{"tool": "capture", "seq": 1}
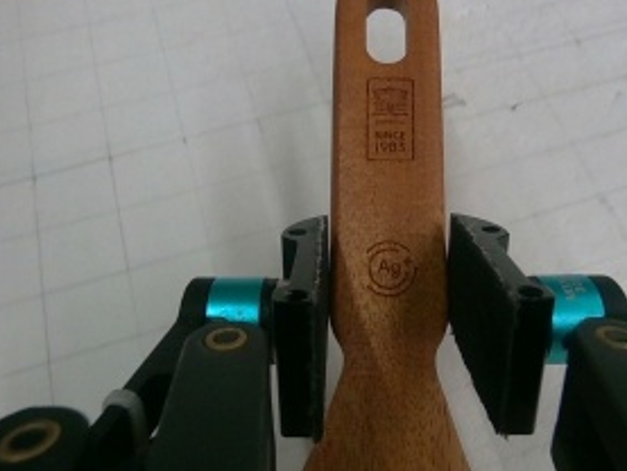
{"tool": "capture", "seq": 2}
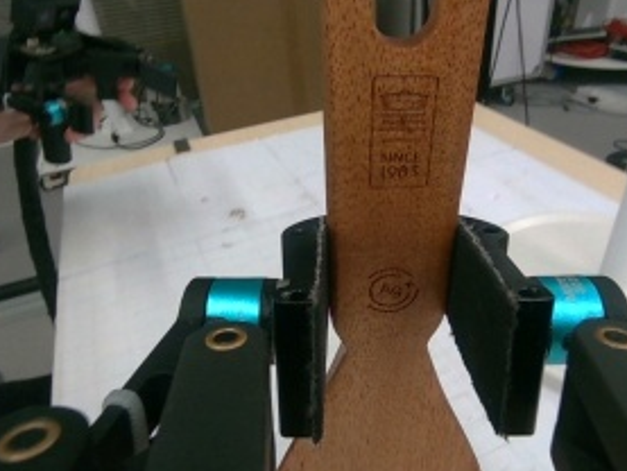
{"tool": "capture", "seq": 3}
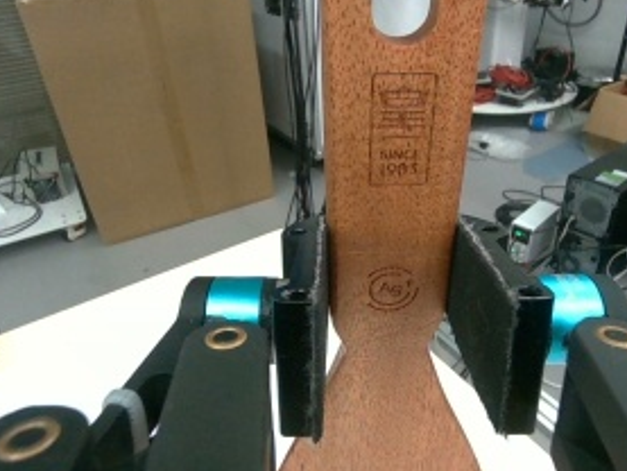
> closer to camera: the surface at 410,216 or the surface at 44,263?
the surface at 410,216
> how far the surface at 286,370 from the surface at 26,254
218.2cm
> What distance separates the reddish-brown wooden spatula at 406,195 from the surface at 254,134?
198.6cm
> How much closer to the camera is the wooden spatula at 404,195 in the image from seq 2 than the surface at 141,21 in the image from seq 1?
9.2cm
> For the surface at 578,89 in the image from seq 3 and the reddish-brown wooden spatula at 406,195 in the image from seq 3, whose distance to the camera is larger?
the surface at 578,89 in the image from seq 3
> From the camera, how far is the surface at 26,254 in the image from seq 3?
195.6cm
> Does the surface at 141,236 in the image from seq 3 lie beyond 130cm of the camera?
yes
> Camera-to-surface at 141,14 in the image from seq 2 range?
239.0cm
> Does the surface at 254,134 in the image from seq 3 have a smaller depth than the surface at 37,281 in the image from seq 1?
no
